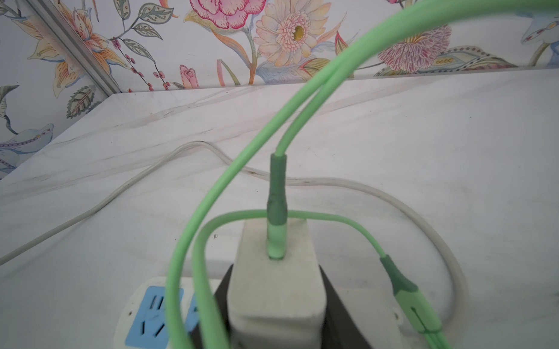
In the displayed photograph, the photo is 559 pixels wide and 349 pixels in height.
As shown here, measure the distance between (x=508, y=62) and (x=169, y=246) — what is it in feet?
1.628

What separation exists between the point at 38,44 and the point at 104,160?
35.0 centimetres

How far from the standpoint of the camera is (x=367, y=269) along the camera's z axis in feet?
0.531

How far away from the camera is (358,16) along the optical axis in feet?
0.944

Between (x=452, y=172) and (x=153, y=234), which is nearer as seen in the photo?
(x=452, y=172)

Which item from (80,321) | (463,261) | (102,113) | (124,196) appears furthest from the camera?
(102,113)

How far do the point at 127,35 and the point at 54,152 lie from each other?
269 mm

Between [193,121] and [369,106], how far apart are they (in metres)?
0.281

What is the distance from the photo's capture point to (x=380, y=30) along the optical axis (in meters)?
0.043

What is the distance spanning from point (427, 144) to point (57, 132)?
2.410 feet

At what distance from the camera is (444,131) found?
0.746ft

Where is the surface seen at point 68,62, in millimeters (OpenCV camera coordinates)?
(-509, -252, 462)

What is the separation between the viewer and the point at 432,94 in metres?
0.264

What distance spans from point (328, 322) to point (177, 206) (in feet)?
0.712

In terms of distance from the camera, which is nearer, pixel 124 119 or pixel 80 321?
pixel 80 321

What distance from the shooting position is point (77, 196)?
284mm

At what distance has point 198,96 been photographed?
1.295 ft

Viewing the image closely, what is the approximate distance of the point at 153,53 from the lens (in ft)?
1.419

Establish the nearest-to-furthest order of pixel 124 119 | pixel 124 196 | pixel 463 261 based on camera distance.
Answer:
pixel 463 261, pixel 124 196, pixel 124 119

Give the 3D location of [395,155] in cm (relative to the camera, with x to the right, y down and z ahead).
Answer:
(12.5, -2.0, 22.0)

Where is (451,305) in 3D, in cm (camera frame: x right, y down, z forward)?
(11.4, 8.1, 14.0)

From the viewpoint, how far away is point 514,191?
0.177 m

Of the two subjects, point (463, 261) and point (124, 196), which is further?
point (124, 196)
